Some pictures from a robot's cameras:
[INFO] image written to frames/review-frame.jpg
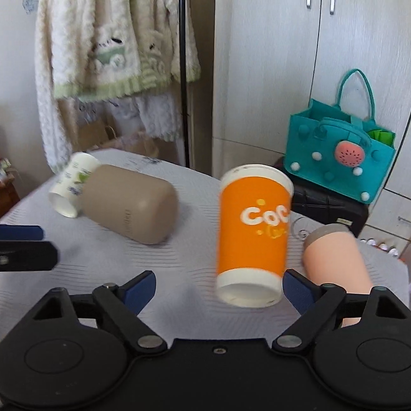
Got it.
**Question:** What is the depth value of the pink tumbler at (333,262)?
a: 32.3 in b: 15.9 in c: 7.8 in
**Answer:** c

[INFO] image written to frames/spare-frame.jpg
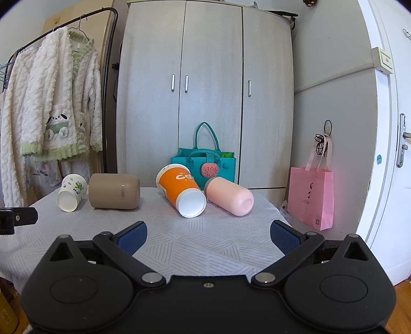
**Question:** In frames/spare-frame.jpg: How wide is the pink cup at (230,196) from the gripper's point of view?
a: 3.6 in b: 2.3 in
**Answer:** b

